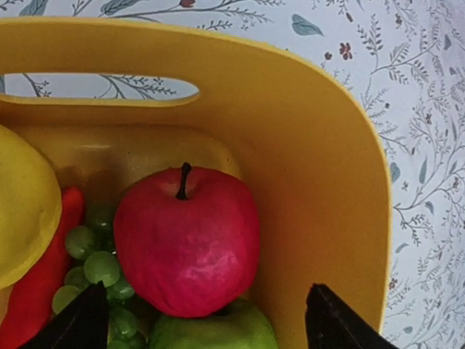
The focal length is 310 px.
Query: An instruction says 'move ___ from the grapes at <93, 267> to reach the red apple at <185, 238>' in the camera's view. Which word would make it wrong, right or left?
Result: Left
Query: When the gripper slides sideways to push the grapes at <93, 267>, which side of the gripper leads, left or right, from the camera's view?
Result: Left
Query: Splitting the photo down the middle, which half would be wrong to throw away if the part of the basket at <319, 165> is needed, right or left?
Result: Right
